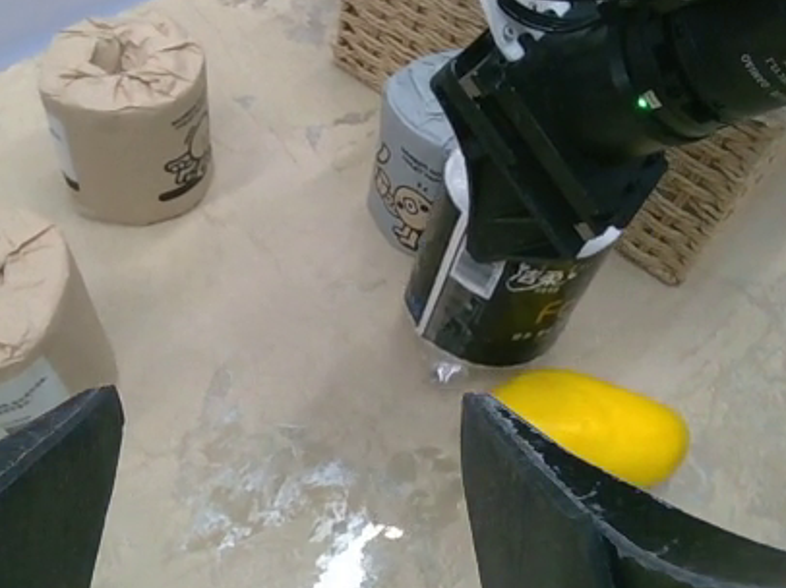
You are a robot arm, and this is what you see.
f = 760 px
Prompt: What's farther from the viewpoint: the tan roll at (120, 86) or the yellow fruit at (612, 426)? Answer in a sentence.
Response: My answer is the tan roll.

Prompt: Please compute the straight-line distance between the tan roll at (120, 86) and the yellow fruit at (612, 426). Tell me briefly.
Response: approx 353 millimeters

Prompt: the tan roll at (120, 86) broader than 200 millimeters
Response: No

